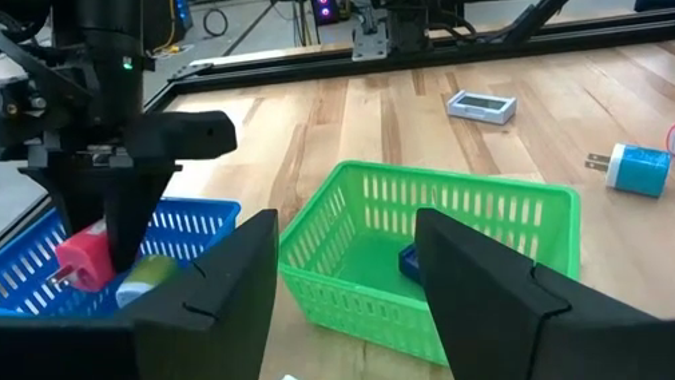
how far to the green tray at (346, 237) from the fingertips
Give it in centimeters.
About 20.5 centimeters straight-line.
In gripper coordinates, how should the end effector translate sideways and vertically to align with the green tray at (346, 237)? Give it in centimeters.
Shift 1.6 centimeters to the right and 11.0 centimeters down.
